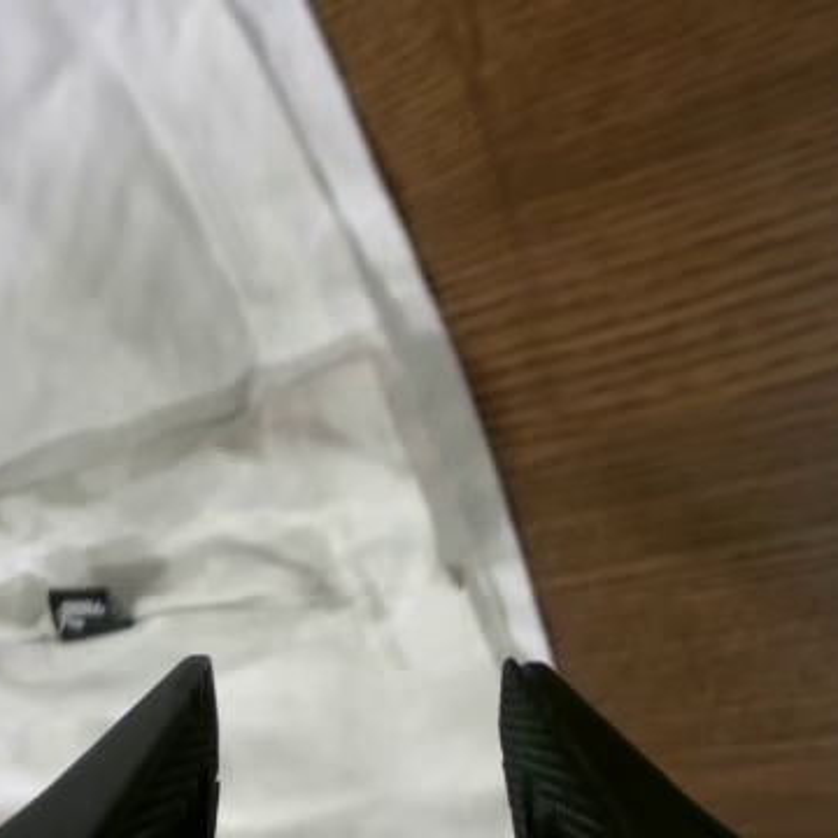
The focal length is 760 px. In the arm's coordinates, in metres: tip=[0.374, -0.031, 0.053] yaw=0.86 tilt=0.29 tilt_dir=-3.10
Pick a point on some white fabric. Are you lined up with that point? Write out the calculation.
White fabric: at (45, 350)
Spot straight below the gripper: (440, 519)
Gap right in the picture ≈ -0.089 m
Gap up in the picture ≈ 0.033 m
Picture right, in the arm's axes = (cos(yaw), sin(yaw)) = (cos(0.86), sin(0.86)) = (0.652, 0.758)
Picture up, in the arm's axes = (-sin(yaw), cos(yaw)) = (-0.758, 0.652)
Move = gap right × picture right + gap up × picture up = -0.089 × (0.652, 0.758) + 0.033 × (-0.758, 0.652) = (-0.083, -0.046) m
Target = tip + move = (0.374, -0.031) + (-0.083, -0.046) = (0.291, -0.077) m
Length of the move = √((-0.083)² + (-0.046)²) = 0.095 m
Lined up (within 0.02 m)? 0.095 ≥ 0.02, so no
